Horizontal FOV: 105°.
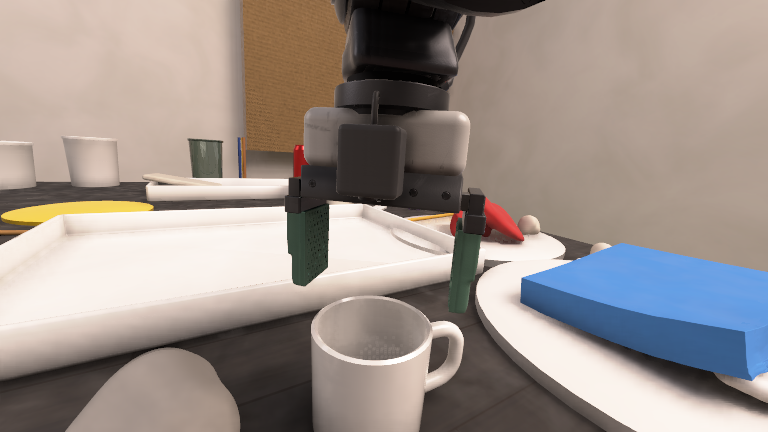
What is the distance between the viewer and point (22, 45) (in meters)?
1.434

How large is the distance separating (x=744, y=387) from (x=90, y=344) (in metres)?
0.510

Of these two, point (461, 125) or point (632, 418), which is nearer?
point (461, 125)

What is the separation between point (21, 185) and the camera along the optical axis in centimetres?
98.7

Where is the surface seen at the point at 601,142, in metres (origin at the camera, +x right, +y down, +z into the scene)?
(1.174, -0.397, 1.613)

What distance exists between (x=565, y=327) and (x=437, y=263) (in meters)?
0.172

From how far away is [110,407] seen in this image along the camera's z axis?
13.9 cm

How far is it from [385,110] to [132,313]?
0.276 m

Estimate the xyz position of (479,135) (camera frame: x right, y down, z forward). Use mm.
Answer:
(737, -621, 2306)

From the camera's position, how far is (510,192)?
2.102 m

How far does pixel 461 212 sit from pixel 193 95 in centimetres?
191.9

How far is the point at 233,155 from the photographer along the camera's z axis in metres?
1.994

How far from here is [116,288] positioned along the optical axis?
0.366 metres

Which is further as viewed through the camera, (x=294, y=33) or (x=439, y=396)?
(x=294, y=33)

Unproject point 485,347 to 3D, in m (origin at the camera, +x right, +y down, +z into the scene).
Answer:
(0.104, 0.134, 0.305)

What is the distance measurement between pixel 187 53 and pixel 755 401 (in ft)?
7.793

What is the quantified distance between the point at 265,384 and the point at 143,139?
2.068 metres

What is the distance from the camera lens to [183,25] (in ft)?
5.662

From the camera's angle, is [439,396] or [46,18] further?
[46,18]

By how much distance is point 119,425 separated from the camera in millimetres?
134

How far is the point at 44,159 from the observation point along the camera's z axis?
5.081 ft

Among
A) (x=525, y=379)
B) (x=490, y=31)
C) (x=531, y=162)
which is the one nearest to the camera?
(x=525, y=379)

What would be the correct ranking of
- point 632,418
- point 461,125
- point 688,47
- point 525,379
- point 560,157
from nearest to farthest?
point 461,125 → point 632,418 → point 525,379 → point 688,47 → point 560,157
